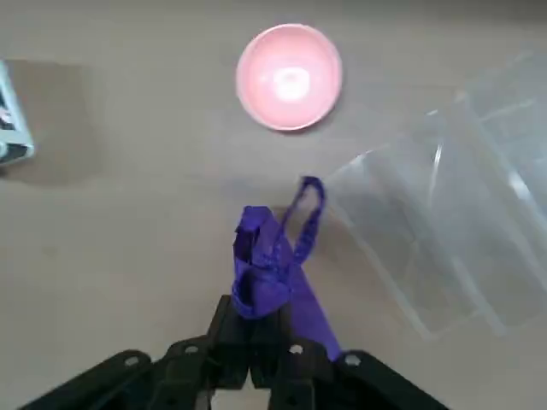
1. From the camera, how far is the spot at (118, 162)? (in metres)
0.535
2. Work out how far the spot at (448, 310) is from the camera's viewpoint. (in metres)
0.508
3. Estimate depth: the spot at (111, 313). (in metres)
0.579
